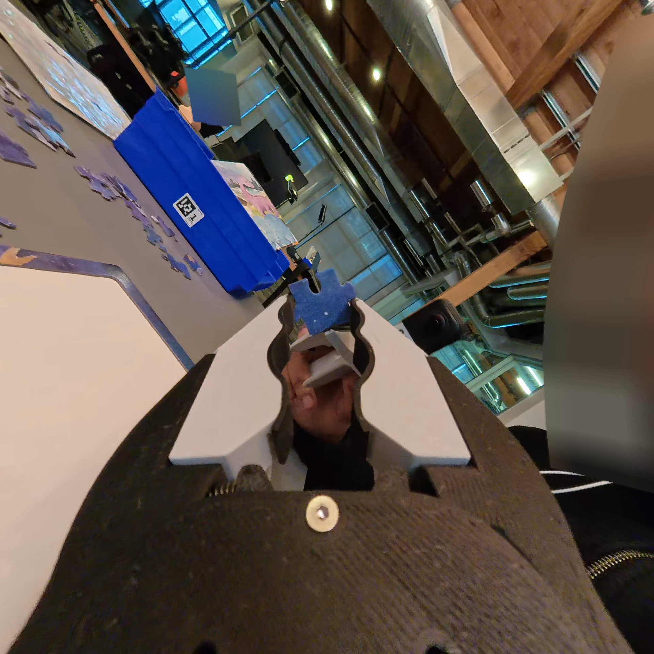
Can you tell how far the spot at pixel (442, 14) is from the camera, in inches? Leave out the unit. 83.1
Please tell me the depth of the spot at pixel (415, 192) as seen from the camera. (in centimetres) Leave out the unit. 441.9
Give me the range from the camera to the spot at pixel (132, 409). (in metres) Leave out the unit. 0.159
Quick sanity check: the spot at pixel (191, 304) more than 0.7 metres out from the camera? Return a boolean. False
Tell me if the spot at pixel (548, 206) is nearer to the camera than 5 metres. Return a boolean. True
